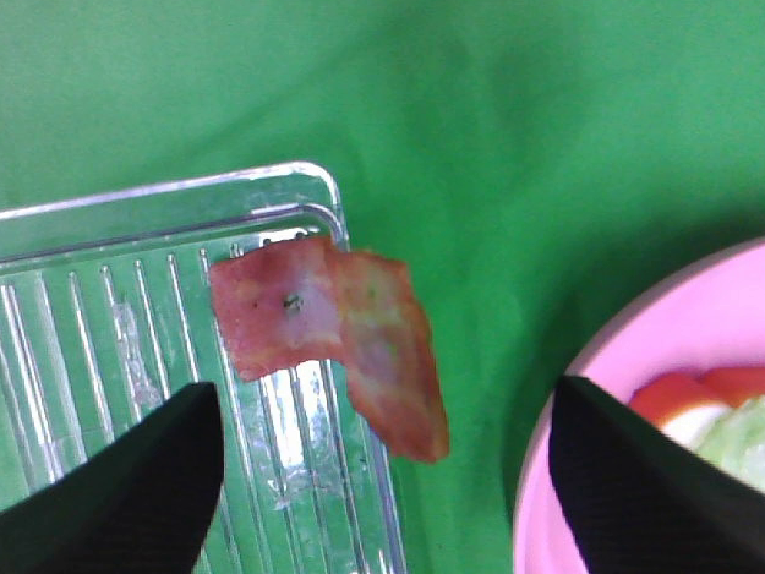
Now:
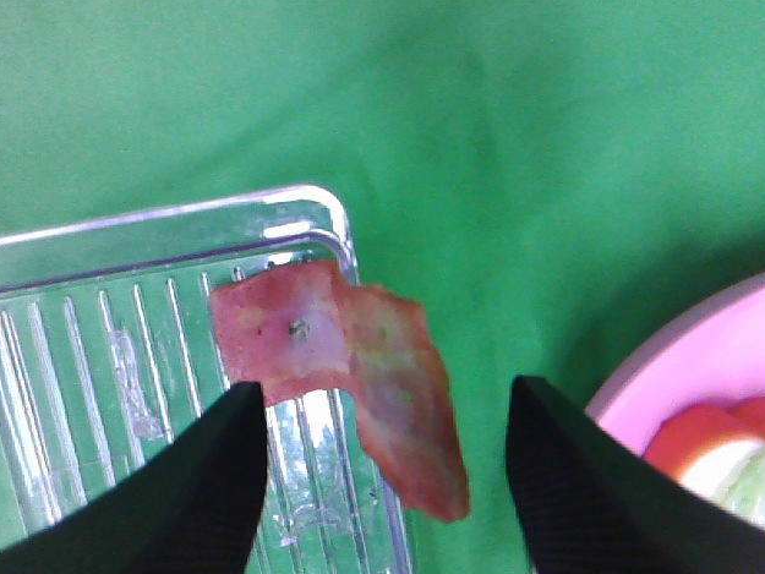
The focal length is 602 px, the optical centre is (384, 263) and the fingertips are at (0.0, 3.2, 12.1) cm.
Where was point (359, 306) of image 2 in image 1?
[349, 270]
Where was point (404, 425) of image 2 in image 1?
[390, 377]
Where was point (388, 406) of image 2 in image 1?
[376, 361]
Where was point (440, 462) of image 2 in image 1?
[422, 407]
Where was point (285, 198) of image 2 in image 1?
[282, 174]
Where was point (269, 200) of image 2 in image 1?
[267, 175]
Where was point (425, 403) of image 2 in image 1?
[409, 353]
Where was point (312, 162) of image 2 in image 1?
[306, 140]
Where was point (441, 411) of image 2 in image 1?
[423, 360]
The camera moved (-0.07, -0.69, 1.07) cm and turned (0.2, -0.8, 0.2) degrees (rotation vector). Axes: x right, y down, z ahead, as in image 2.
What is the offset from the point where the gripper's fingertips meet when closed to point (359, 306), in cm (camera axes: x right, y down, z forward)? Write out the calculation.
Match in image 1: (349, 270)
Lens distortion: small
With the camera's turn undone = (349, 270) rotated by (-0.2, 0.8, -0.2) degrees = (357, 272)
Disparity in y = 272 - 306 = -34 px
Pixels from centre = 272 - 263 = 9 px
Depth = (focal length · move down - pixels from centre · move ahead) / disparity = (602 · (-0.69) - 9 · 1.07) / (-34) = (-415.38 - 9.63) / (-34) = -425.01 / (-34) = 12.5 cm
Right of the camera = (x - centre x) · depth / focal length = (359 - 384) · 12.5 / 602 = -0.5 cm
Down from the camera = (y - centre y) · depth / focal length = (306 - 263) · 12.5 / 602 = 0.9 cm
Offset = (right, down, depth) - fingertips = (-0.5, 0.9, 12.5) - (0.0, 3.2, 12.1) = (-0.5, -2.3, 0.4) cm
Between the fingers? no
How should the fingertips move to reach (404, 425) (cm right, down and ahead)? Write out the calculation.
Match in image 1: (390, 377)
Lens distortion: small
With the camera's turn undone = (390, 377) rotated by (-0.2, 0.8, -0.2) degrees = (399, 379)
Disparity in y = 379 - 425 = -46 px
Pixels from centre = 379 - 263 = 116 px
Depth = (focal length · move down - pixels from centre · move ahead) / disparity = (602 · (-0.69) - 116 · 1.07) / (-46) = (-415.38 - 124.12) / (-46) = -539.5 / (-46) = 11.7 cm
Right of the camera = (x - centre x) · depth / focal length = (404 - 384) · 11.7 / 602 = 0.4 cm
Down from the camera = (y - centre y) · depth / focal length = (425 - 263) · 11.7 / 602 = 3.1 cm
Offset = (right, down, depth) - fingertips = (0.4, 3.1, 11.7) - (0.0, 3.2, 12.1) = (0.4, -0.1, -0.4) cm
Between the fingers? yes
